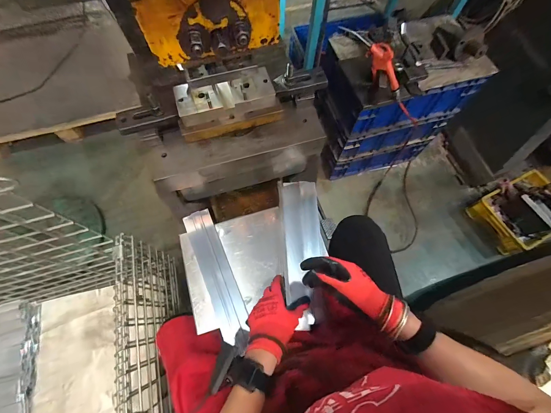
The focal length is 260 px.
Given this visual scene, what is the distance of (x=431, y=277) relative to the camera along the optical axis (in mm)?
1189

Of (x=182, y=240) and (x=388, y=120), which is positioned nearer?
(x=182, y=240)

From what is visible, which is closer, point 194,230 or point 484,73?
point 194,230

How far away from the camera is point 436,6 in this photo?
1.226 m

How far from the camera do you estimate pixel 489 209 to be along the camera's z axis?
3.778 feet

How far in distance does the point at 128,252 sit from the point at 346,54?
91.6 centimetres

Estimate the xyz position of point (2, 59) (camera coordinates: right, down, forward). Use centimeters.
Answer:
(-137.7, -74.0, 132.5)

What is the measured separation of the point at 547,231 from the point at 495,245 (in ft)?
0.570

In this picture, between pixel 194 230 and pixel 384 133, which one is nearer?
pixel 194 230

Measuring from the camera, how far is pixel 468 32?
77.0 centimetres

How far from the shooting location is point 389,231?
124.4cm

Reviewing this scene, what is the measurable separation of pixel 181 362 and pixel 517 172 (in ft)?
5.129

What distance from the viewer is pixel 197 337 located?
0.543 meters

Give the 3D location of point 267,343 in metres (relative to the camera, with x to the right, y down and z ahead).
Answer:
(-0.013, 0.216, 0.416)

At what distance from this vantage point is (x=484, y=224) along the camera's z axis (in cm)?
118.0

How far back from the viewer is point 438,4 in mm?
1215

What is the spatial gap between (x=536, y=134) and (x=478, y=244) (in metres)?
0.497

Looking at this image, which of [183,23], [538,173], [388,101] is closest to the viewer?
[183,23]

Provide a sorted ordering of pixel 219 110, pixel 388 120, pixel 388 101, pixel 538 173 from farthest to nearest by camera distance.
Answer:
pixel 538 173 → pixel 388 120 → pixel 388 101 → pixel 219 110

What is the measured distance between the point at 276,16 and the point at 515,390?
1.781 ft

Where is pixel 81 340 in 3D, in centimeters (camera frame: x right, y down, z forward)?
(-64.5, 44.8, 87.5)

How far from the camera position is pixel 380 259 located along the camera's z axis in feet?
1.838

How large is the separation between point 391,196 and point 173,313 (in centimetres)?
106.9
